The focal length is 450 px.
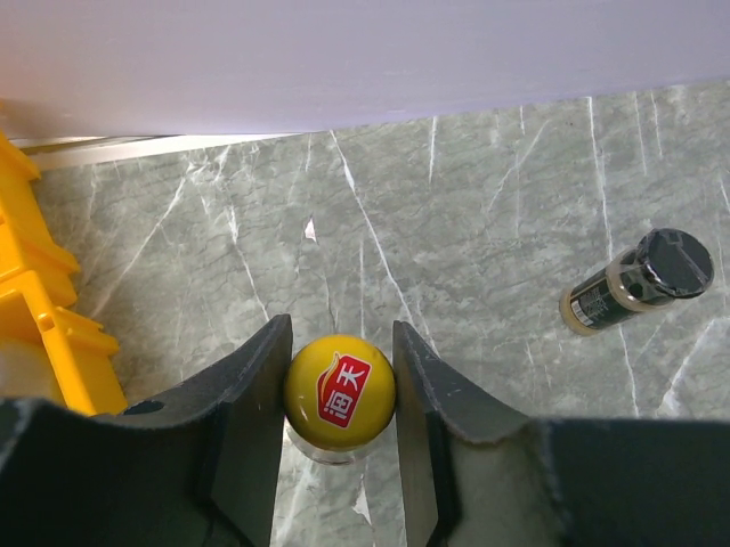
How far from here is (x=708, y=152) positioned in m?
0.40

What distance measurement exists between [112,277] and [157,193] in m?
0.07

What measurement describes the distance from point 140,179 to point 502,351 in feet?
1.01

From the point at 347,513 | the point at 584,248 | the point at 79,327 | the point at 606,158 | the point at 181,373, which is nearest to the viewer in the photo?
the point at 79,327

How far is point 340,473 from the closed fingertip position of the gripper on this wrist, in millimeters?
182

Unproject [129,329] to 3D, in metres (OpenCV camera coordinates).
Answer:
(-0.165, 0.038, 0.314)

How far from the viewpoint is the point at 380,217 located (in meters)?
0.35

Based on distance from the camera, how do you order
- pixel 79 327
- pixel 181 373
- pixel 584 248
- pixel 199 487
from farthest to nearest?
1. pixel 584 248
2. pixel 181 373
3. pixel 79 327
4. pixel 199 487

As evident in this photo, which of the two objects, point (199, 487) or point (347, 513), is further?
point (347, 513)

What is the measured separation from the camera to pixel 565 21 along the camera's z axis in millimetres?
329

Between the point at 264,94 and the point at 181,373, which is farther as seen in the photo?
the point at 264,94

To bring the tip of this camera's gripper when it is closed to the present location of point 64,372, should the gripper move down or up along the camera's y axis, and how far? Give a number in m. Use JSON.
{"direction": "down", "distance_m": 0.032}

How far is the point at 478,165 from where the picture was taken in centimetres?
37.6

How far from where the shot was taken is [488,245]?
353 mm

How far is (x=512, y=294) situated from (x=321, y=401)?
9.95 inches

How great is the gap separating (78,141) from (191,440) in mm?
382

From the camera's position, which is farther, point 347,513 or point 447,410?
point 347,513

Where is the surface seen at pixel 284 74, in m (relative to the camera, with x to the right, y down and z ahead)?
(-0.058, -0.149, 0.329)

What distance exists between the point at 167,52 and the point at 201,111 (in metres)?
0.06

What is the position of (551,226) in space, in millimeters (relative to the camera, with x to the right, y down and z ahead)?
(153, -41, 362)

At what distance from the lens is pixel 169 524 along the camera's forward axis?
0.06 meters

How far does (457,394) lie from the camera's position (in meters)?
0.09

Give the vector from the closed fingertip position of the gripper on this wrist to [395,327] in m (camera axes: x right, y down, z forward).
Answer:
(0.017, 0.001, 0.011)

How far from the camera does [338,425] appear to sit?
0.12m

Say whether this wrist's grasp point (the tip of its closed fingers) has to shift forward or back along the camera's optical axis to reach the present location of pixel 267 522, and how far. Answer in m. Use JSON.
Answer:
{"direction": "back", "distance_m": 0.040}

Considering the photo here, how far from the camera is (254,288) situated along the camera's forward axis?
329mm

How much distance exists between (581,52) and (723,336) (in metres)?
0.25
